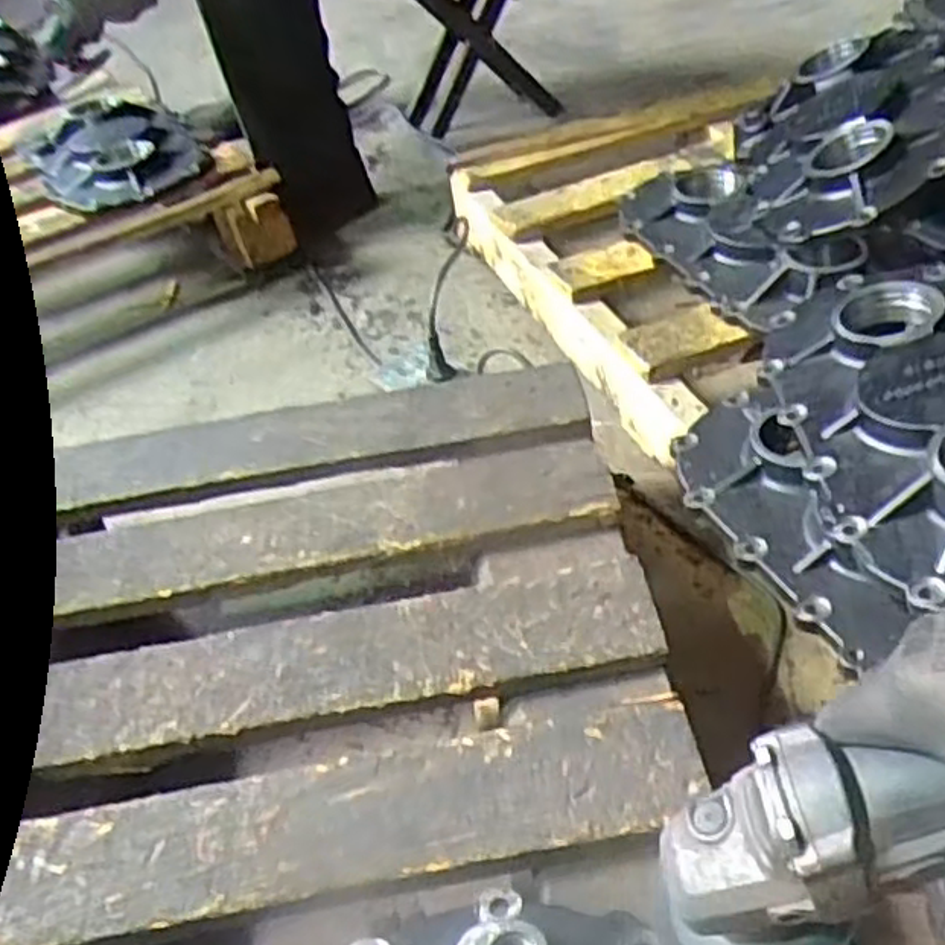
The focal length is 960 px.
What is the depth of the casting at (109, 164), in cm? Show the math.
Endpoints: (45, 192), (185, 124)
True span ≈ 19.7 cm
Span in pixels = √((185 - 45)² + (192 - 124)²) = 156 px
Depth = focal length · true span / span in pixels = 960 · 19.7 / 156 = 121.2 cm
